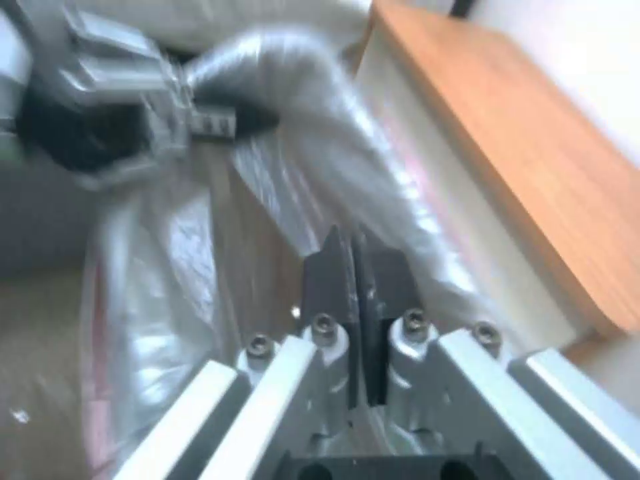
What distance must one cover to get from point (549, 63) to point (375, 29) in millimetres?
336

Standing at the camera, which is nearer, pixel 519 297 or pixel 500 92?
pixel 519 297

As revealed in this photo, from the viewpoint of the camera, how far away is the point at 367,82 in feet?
1.59

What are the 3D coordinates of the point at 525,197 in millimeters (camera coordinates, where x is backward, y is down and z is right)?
(-309, -29, 196)

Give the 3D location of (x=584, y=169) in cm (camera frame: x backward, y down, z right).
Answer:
(-39.3, -6.3, 32.3)

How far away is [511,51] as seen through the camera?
56.2cm

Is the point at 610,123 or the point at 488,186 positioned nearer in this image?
the point at 488,186

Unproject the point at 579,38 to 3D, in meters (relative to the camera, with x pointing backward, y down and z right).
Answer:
(-0.520, -0.243, 0.419)

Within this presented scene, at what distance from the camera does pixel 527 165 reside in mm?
346

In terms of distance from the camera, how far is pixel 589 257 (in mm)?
291

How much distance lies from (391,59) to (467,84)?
0.10 m

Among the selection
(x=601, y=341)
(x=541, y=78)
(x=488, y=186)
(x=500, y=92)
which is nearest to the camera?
(x=601, y=341)

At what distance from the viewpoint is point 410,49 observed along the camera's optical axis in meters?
0.40

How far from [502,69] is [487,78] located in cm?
7.1

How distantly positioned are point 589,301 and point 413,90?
0.26m

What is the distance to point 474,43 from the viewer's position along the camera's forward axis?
1.666ft

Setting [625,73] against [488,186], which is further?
[625,73]

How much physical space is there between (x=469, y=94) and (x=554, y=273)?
18.9 centimetres

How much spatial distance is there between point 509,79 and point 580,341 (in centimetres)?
31.3

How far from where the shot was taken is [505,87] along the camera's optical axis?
45.2 centimetres

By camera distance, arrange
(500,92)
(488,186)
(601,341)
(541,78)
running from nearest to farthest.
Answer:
(601,341)
(488,186)
(500,92)
(541,78)

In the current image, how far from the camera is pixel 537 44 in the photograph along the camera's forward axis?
1.868ft

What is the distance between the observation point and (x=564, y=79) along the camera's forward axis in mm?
543
